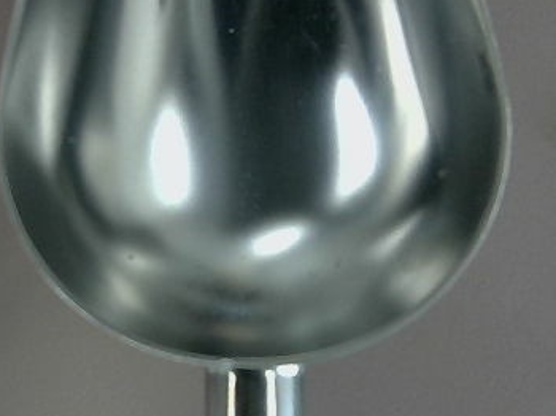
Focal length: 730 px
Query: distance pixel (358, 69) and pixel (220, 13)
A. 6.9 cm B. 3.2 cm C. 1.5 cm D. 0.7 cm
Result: B.
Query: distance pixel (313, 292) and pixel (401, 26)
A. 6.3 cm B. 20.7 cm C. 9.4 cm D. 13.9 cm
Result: A.
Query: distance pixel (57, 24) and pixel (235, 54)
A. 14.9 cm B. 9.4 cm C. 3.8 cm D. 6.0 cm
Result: C.
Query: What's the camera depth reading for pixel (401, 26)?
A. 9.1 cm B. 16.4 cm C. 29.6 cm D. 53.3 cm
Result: B.
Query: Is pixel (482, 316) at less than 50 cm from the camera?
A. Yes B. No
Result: A.
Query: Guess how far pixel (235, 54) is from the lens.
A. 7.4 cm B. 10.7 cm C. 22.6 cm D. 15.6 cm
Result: D.
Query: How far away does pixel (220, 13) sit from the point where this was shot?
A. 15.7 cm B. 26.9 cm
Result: A.
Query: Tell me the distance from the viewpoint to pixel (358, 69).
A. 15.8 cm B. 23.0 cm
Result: A.
